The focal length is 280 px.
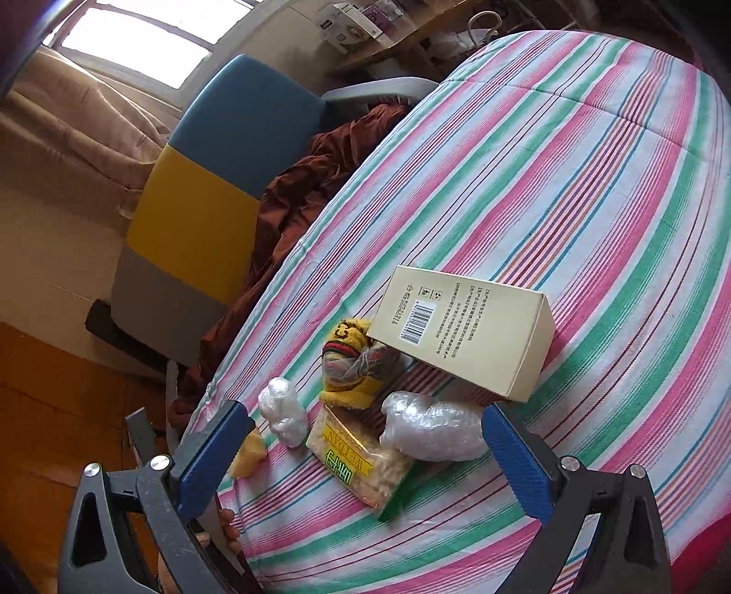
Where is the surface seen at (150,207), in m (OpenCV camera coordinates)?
(-0.702, -0.369, 0.674)

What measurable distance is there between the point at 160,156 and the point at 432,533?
1096 millimetres

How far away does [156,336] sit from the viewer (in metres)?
0.911

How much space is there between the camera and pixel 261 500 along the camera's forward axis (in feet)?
0.880

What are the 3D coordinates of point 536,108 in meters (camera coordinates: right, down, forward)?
(0.174, -0.213, 0.183)

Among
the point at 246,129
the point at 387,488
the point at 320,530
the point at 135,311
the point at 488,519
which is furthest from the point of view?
the point at 135,311

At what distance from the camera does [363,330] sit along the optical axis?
19.8 centimetres

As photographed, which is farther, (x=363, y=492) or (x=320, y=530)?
(x=320, y=530)

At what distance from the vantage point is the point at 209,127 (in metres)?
0.603

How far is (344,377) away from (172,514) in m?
0.147

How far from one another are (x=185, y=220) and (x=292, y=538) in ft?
2.941

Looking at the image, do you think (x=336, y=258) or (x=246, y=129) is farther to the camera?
(x=246, y=129)

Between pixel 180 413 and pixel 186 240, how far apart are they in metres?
0.542

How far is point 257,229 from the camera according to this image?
1.684 feet

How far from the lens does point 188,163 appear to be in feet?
2.102

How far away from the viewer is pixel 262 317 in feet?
1.286

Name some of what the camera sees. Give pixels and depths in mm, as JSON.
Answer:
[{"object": "sponge", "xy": [248, 452], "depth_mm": 265}, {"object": "cream box", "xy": [466, 329], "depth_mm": 130}, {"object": "snack packet", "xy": [360, 461], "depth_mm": 177}, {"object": "yellow sock", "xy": [354, 361], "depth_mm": 185}]

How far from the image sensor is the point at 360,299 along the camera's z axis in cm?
26.6
